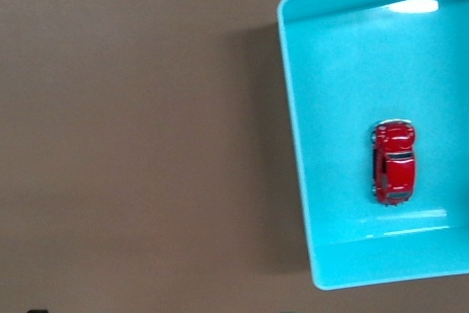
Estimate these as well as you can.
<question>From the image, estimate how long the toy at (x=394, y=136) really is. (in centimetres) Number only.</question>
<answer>10.5</answer>
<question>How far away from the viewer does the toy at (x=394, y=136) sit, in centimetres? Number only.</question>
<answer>47.4</answer>
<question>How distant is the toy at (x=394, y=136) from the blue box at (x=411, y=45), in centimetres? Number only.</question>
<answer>11.1</answer>
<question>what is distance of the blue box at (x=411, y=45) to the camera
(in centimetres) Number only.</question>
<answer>46.7</answer>
